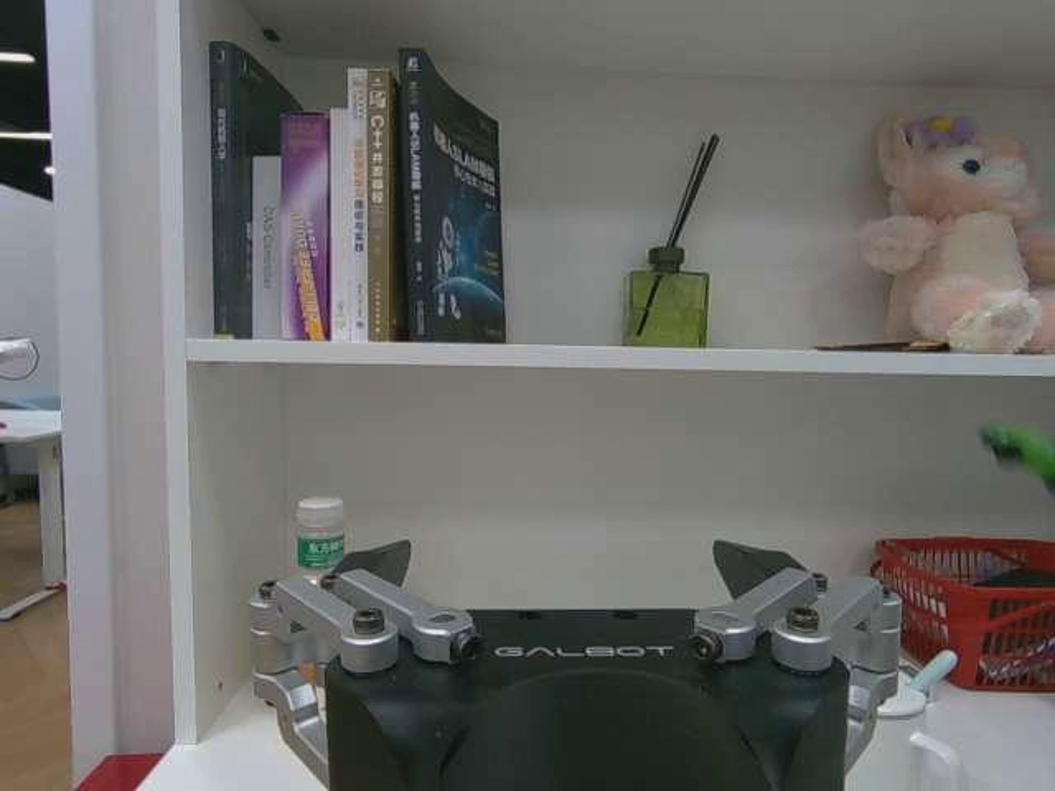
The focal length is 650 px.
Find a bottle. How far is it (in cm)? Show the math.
Location: (318, 536)
Endpoints: (297, 534), (343, 534)
Size in the image = 343 - 297 = 46 px
True size ≈ 3.9 cm
Depth = focal length * true size / size in the image = 650 * 3.9 / 46 = 55.1 cm
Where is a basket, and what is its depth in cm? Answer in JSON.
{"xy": [971, 605], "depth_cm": 63.8}
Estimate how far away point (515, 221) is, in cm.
75.0
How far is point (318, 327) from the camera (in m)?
0.59
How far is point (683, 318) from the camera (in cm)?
73.7
